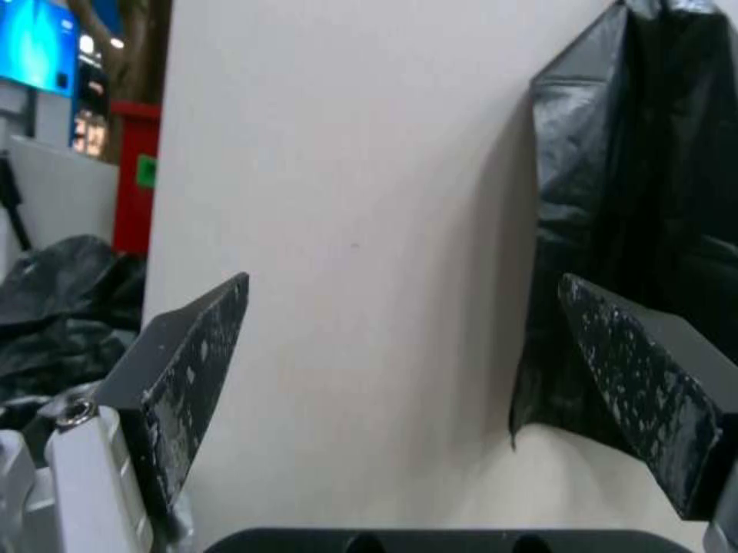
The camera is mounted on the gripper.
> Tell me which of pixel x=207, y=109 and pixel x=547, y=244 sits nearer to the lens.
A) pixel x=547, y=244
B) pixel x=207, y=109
A) pixel x=547, y=244
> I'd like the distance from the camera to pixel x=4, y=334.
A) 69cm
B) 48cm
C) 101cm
B) 48cm
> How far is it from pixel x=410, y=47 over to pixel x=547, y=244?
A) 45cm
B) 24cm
B) 24cm
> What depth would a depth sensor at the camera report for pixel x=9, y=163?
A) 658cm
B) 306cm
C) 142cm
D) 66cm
D) 66cm
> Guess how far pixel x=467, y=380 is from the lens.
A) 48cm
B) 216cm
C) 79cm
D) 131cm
A) 48cm
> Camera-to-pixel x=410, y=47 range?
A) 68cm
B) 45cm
B) 45cm
